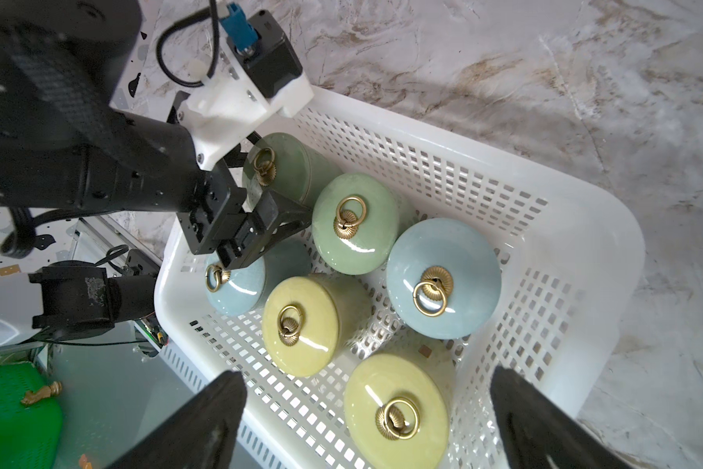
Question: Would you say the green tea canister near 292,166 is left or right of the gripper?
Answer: left

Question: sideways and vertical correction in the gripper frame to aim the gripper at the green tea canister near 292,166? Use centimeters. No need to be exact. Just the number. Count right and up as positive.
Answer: [-7, 3]

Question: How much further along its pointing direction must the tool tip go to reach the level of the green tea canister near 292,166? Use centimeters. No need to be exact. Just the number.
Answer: 17

